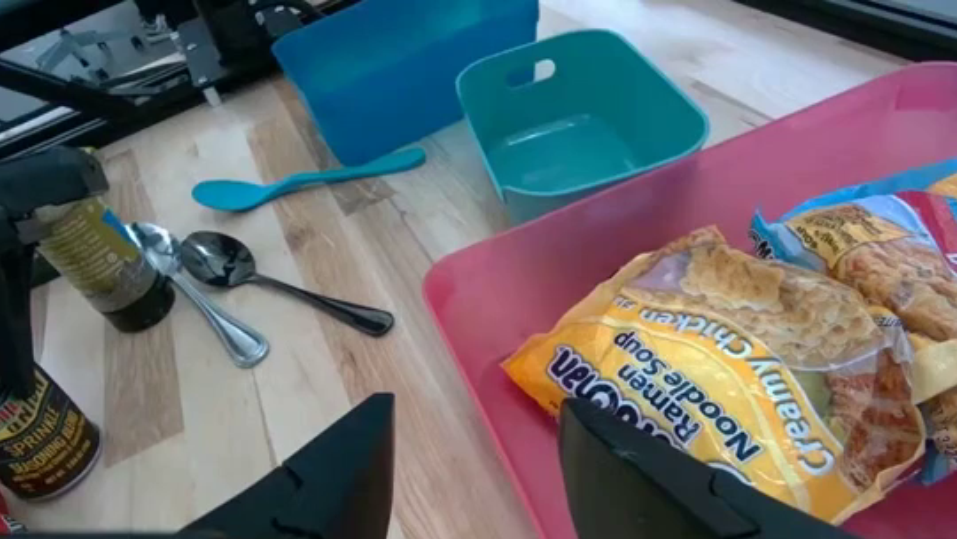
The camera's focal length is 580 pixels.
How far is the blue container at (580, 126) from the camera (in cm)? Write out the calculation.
True size ≈ 12.5 cm
Edges: (480, 150), (663, 74)
Size in pixels = √((663 - 480)² + (150 - 74)²) = 198 px
Depth = focal length × true size / size in pixels = 580 × 12.5 / 198 = 36.6 cm
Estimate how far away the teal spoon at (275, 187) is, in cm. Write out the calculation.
True size ≈ 17.0 cm
Edges: (198, 200), (418, 165)
Size in pixels = √((418 - 198)² + (200 - 165)²) = 223 px
Depth = focal length × true size / size in pixels = 580 × 17.0 / 223 = 44.2 cm
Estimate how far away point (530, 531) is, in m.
0.23
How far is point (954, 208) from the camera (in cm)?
21.6
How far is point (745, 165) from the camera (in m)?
0.26
